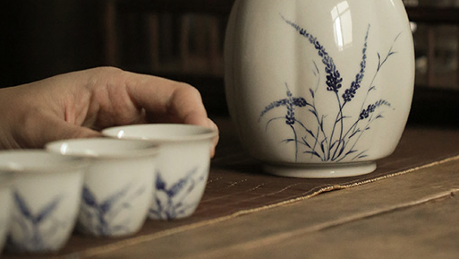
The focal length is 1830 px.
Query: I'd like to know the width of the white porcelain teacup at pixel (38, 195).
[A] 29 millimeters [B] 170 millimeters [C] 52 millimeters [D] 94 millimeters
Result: [C]
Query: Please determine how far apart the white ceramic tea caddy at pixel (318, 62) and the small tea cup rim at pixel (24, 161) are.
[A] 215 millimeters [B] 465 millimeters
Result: [A]
